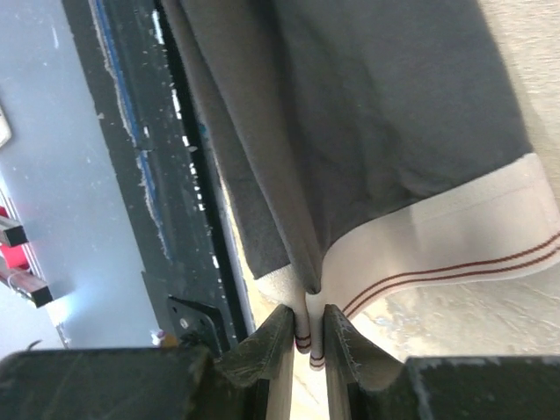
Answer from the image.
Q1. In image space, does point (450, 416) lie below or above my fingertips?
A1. below

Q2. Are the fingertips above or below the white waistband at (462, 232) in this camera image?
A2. below

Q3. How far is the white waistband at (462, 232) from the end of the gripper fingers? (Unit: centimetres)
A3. ~6.7 centimeters

